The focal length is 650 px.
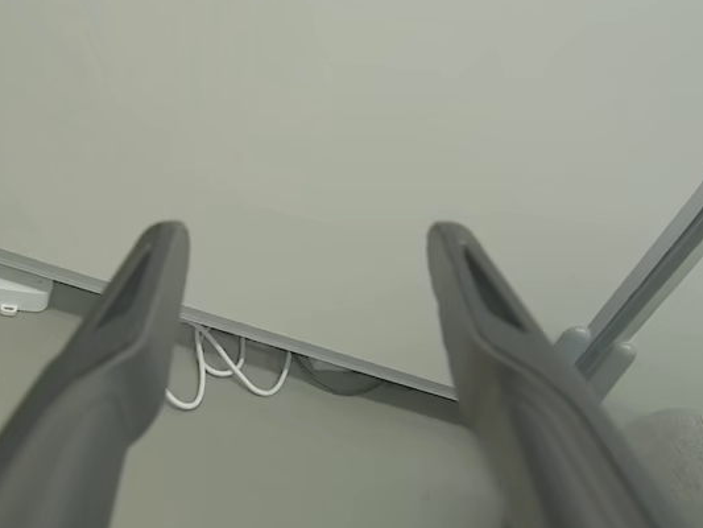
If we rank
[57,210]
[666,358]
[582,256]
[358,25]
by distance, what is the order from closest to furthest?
[358,25] → [57,210] → [582,256] → [666,358]

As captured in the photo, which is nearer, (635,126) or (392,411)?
(635,126)

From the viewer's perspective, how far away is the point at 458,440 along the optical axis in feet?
3.193

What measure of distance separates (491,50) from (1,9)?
496mm

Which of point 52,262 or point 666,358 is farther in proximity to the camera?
point 666,358

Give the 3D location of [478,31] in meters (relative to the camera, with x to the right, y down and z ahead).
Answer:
(0.133, -0.242, 0.651)

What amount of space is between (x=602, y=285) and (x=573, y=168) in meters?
0.188

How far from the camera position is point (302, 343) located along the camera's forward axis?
2.839ft

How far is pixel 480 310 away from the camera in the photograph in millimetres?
88

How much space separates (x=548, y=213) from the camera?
2.577 ft

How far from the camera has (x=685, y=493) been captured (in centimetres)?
57.5

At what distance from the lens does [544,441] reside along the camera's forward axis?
7.0 centimetres

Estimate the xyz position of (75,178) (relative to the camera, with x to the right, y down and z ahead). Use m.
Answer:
(-0.307, -0.095, 0.704)

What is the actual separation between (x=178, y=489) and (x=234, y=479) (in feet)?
0.220

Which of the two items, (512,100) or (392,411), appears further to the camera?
(392,411)

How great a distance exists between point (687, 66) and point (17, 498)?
78.6 centimetres

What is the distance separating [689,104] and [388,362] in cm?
49.0

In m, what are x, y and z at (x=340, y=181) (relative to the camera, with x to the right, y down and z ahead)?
(-0.011, -0.095, 0.736)

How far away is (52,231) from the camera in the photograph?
2.421 ft

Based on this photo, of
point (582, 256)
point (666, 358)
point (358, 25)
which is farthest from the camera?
point (666, 358)

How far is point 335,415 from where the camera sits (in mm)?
904

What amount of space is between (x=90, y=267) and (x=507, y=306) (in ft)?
2.477

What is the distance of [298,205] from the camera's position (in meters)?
0.749
